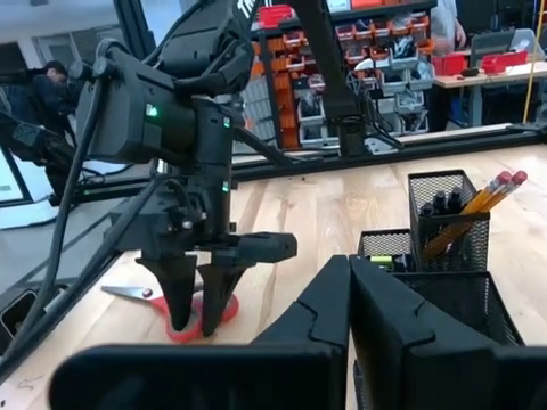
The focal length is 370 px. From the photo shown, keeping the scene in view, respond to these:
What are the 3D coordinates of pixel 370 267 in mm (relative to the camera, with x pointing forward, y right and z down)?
(90, 25, 16)

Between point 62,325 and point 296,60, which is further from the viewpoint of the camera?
point 296,60

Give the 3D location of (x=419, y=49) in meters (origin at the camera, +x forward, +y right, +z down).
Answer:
(1.940, 0.804, -0.853)

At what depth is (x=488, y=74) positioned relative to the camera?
199.6cm

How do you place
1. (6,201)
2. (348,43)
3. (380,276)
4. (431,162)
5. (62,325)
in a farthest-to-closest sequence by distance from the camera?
(6,201), (348,43), (431,162), (62,325), (380,276)

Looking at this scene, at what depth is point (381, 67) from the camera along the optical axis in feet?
6.44

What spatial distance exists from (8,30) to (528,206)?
5091mm

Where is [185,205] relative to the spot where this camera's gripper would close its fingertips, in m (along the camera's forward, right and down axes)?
(0.194, -0.091, -0.018)

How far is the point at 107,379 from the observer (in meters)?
0.04

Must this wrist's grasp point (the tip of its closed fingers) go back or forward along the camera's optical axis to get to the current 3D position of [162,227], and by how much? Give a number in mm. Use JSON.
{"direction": "forward", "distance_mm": 180}

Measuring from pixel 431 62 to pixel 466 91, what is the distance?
46.4cm

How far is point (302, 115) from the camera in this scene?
7.234ft

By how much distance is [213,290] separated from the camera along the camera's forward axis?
332mm

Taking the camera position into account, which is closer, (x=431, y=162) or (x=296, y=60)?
(x=431, y=162)

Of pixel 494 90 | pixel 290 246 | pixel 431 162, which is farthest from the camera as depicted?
pixel 494 90

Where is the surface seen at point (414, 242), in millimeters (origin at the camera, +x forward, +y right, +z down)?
(324, 129, 34)

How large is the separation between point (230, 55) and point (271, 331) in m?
0.30

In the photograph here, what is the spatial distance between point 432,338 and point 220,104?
11.65 inches

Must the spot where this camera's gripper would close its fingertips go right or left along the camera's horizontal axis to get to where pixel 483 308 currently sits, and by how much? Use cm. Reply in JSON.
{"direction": "right", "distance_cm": 14.3}

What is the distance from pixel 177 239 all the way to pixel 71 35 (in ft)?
15.25

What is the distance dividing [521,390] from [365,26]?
220.0 cm

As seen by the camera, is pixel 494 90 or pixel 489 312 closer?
pixel 489 312

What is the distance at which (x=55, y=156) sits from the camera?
741 mm

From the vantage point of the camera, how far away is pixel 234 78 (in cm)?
32.1

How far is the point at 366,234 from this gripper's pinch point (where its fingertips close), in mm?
292

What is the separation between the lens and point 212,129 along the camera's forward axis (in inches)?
12.33

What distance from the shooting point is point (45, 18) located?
4.04 m
